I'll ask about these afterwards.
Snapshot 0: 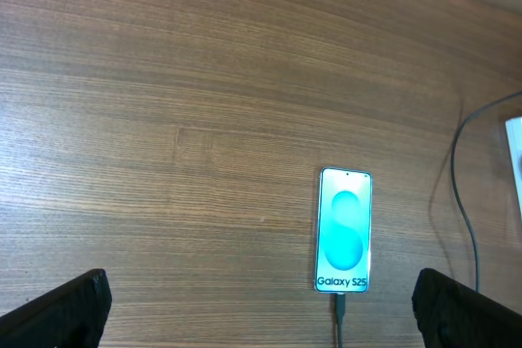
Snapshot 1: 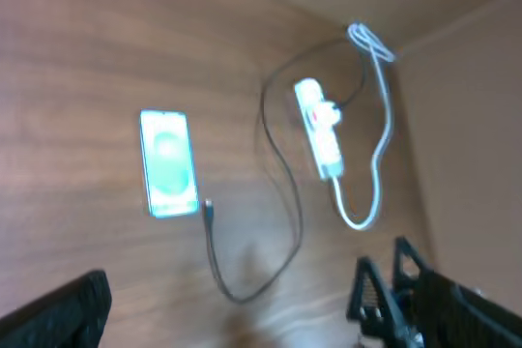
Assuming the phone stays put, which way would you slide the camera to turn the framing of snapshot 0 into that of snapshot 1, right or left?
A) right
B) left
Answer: A)
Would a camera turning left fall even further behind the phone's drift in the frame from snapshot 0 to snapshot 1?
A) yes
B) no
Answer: B)
